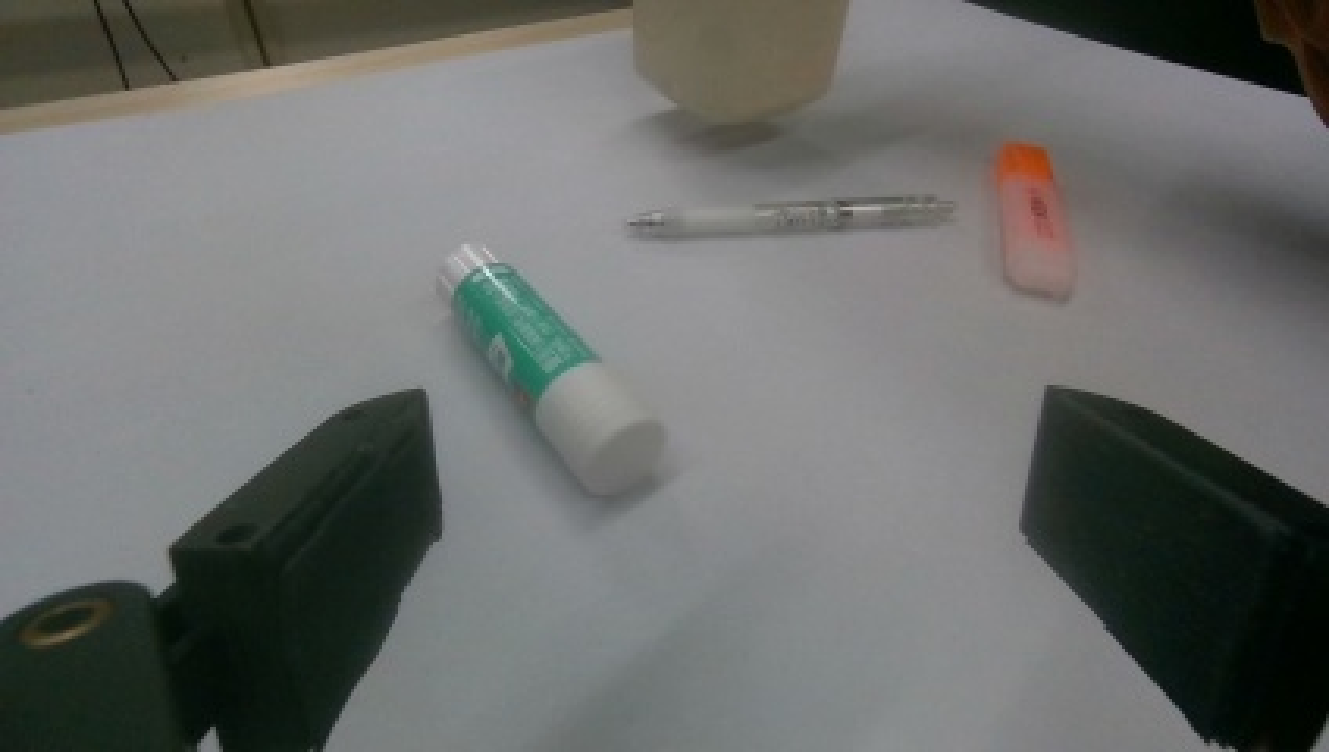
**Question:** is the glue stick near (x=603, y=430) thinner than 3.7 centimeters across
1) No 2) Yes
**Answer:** 2)

